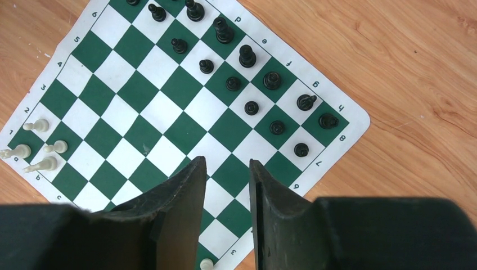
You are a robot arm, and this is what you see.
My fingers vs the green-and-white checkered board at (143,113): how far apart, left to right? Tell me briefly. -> 10.4 cm left or so.
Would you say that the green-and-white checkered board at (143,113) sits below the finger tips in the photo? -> No.
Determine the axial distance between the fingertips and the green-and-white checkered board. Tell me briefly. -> 11.8 cm in the pointing direction.
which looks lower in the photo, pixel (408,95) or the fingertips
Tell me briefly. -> The fingertips are lower in the photo.
